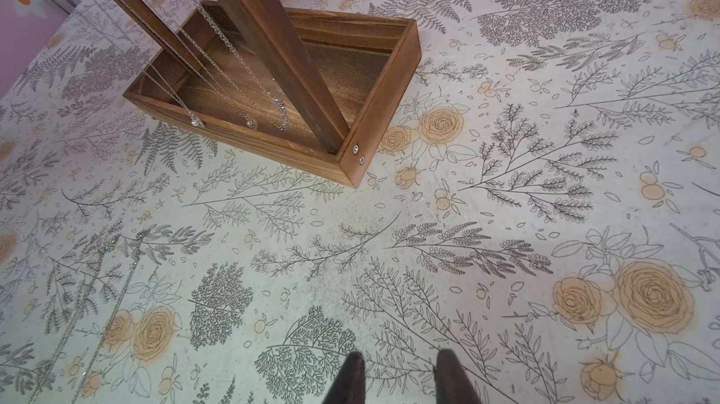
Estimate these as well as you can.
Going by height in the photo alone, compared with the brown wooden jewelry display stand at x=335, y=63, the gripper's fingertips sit lower.
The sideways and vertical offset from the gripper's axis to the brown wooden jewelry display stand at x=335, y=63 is 7.2 centimeters to the left and 7.3 centimeters up.
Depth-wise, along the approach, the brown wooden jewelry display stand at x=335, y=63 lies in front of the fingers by 28.9 centimeters.
